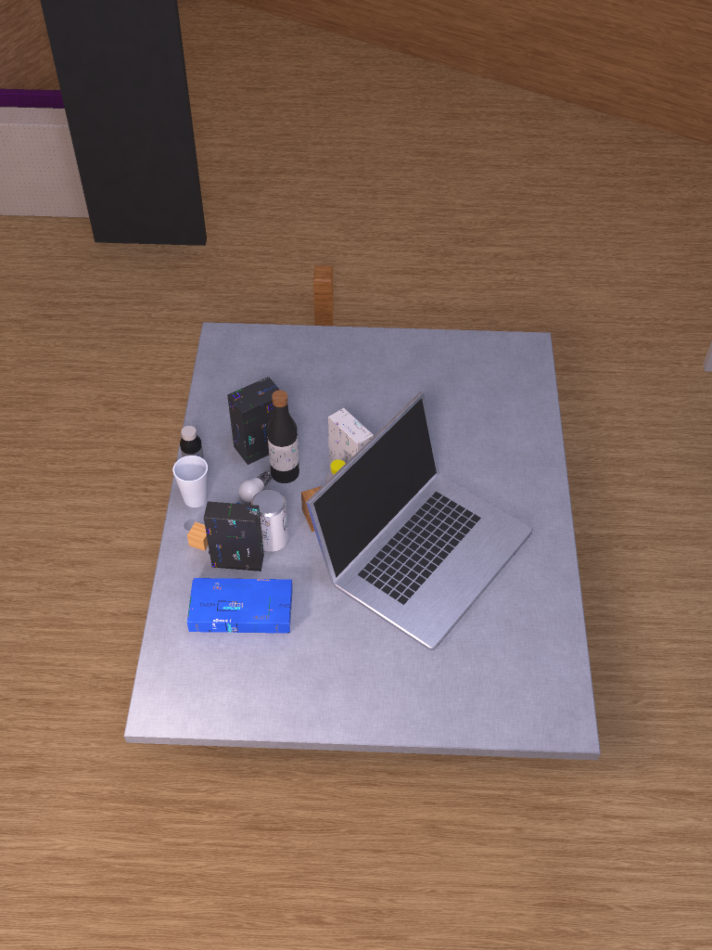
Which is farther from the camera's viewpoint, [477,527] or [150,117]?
[150,117]

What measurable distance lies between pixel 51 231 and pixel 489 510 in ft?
8.058

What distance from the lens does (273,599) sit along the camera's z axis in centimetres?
198.1

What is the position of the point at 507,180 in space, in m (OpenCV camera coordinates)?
(0.592, -1.150, 4.142)

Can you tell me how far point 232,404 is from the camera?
7.039 feet

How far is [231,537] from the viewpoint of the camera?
198.6 centimetres

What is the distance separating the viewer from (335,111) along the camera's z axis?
14.583ft

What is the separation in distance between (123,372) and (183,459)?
56.01 inches

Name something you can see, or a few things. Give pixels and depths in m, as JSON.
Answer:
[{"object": "box", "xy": [240, 605], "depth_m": 1.973}, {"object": "bottle", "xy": [283, 441], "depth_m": 2.104}]

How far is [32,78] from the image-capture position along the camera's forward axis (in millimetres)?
4386

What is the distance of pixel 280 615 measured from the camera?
6.428 ft

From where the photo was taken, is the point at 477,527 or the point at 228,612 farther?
the point at 477,527

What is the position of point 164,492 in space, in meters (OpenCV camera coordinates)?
(-0.566, 0.051, 3.135)

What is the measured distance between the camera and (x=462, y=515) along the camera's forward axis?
214.0 cm

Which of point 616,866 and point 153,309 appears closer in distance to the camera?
point 616,866

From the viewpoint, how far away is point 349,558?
204.6 centimetres

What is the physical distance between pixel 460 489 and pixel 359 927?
39.69 inches

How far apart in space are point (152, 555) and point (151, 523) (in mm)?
112
